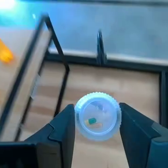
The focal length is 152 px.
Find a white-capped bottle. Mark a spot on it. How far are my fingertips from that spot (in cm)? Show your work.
Where the fingertips would meet: at (97, 109), depth: about 10.9 cm
White-capped bottle: at (97, 115), depth: about 10.3 cm
Ahead = object depth - fingertip depth = 10.3 - 10.9 = -0.6 cm
Right of the fingertips: about -0.1 cm
Down from the fingertips: about 0.3 cm
Total distance = sqrt(ahead^2 + right^2 + down^2) = sqrt((-0.6)^2 + (-0.1)^2 + 0.3^2) = 0.7 cm
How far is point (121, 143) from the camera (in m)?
0.312
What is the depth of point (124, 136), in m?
0.088
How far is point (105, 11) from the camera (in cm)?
154.9
